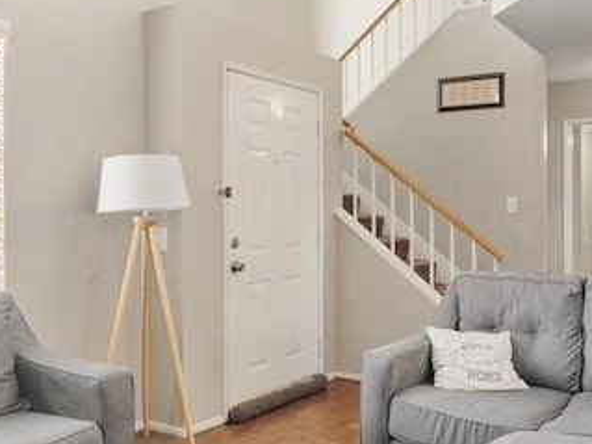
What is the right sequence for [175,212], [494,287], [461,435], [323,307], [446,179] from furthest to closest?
[446,179], [323,307], [175,212], [494,287], [461,435]

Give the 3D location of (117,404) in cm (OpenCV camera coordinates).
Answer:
(-63, 65, 256)

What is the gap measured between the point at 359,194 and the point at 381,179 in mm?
372

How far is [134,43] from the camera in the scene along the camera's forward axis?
3851 mm

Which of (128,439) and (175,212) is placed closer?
(128,439)

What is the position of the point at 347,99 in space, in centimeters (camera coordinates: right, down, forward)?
(49, -112, 625)

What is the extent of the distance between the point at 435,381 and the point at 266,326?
153 centimetres

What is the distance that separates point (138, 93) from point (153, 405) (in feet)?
5.58

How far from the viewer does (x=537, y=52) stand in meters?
5.16

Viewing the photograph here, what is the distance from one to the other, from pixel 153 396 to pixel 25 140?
150 centimetres

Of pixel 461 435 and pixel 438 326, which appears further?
pixel 438 326

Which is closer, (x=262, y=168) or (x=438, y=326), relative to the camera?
(x=438, y=326)

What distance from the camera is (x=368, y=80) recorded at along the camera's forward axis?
6211mm

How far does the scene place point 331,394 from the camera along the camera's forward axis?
443 cm

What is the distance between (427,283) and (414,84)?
6.44 ft

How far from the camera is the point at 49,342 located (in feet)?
11.4

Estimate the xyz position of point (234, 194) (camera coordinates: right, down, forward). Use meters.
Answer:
(-0.34, -0.16, 4.00)

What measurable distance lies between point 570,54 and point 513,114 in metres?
0.63

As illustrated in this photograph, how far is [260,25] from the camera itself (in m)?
4.75

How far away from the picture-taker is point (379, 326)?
4.66 m

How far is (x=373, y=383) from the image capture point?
2.76 meters

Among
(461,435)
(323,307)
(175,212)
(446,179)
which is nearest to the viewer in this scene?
(461,435)

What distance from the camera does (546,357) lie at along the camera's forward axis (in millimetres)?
2884
